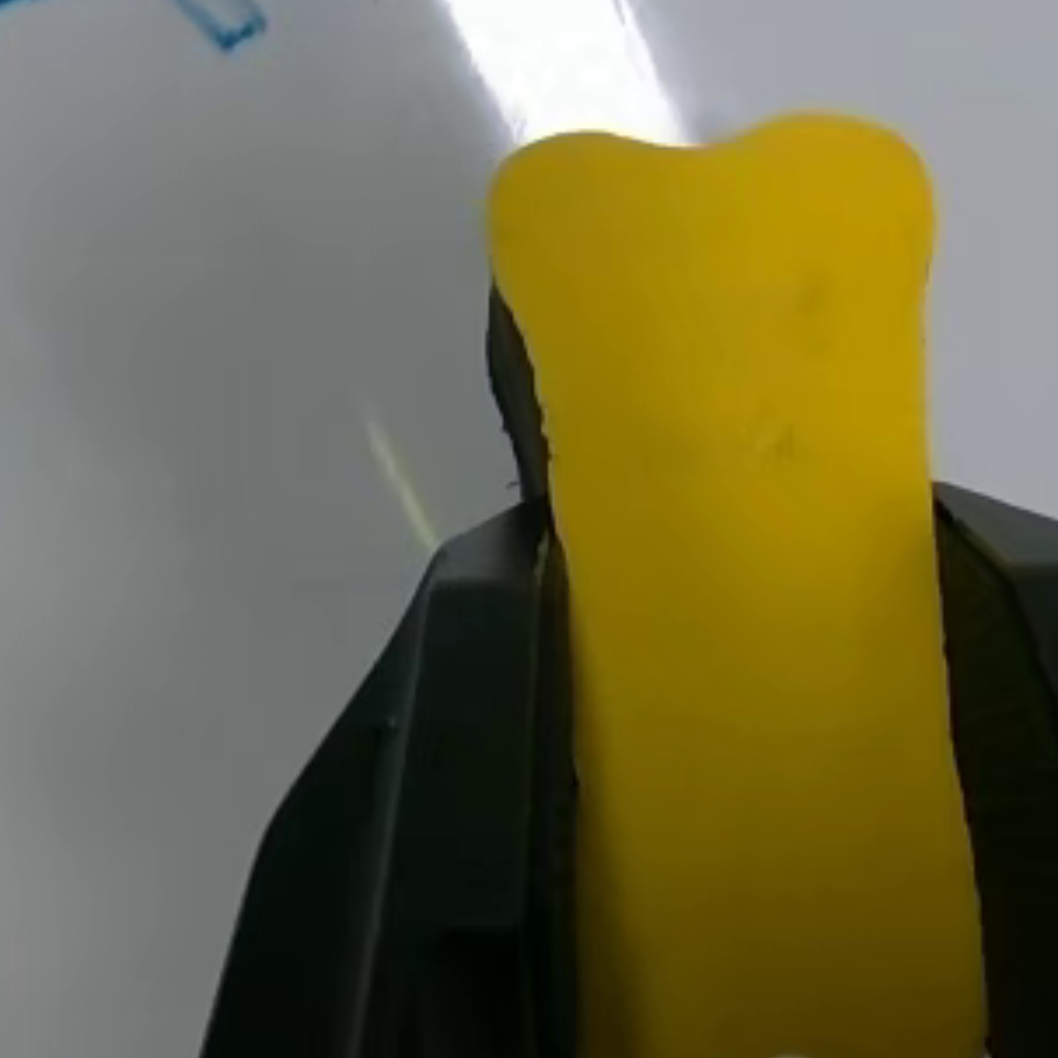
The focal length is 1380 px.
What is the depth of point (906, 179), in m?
0.094
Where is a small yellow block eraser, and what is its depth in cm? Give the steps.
Position in the image: (714, 302)
Opposite edges: (704, 146), (789, 1054)
Apparent size = √((789 - 704)² + (1054 - 146)²) = 912 px
Physical size ≈ 5.7 cm
Distance from the camera = focal length · physical size / apparent size = 1380 · 5.7 / 912 = 8.6 cm
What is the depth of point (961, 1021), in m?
0.083
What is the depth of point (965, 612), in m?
0.086
